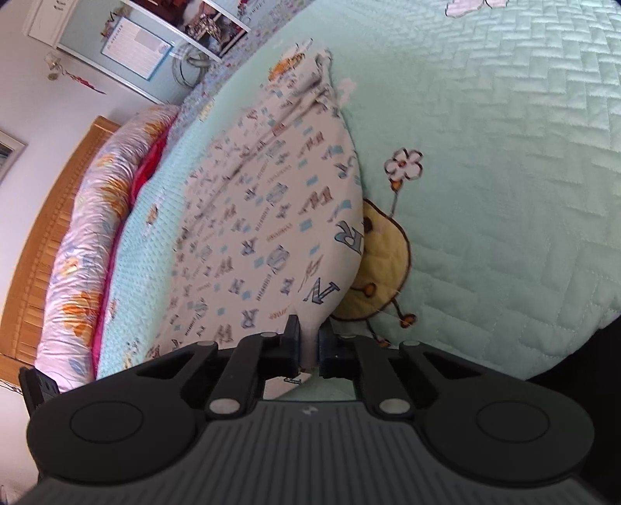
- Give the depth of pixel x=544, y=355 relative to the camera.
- 9.9 centimeters
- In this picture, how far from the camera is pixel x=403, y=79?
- 23.4 centimeters
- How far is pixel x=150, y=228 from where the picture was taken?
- 73.4 centimeters
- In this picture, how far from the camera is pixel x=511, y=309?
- 11.9 centimeters
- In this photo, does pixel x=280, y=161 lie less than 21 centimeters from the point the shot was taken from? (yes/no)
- No
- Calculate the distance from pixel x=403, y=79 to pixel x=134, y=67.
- 275.5 centimeters
